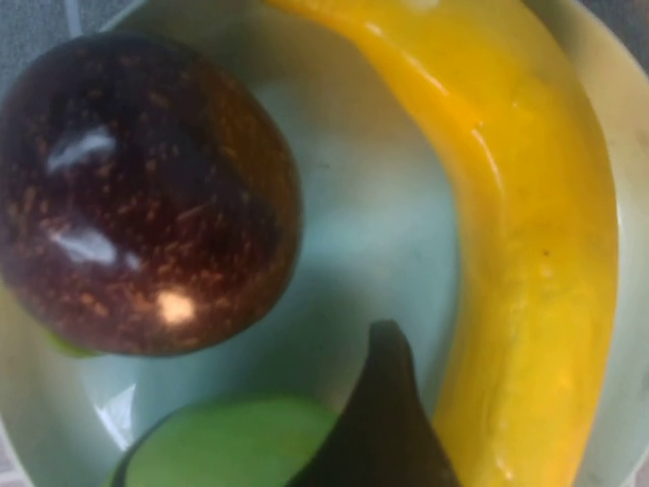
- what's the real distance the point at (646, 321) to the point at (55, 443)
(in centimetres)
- The distance is about 15.0 centimetres.
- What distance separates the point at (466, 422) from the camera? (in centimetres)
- Roughly 12.3 centimetres.
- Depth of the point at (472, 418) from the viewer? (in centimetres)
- About 12.3 centimetres from the camera.
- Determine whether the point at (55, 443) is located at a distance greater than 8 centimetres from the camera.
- Yes
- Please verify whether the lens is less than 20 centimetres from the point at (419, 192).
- Yes
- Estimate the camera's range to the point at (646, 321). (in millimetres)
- Around 160 millimetres.
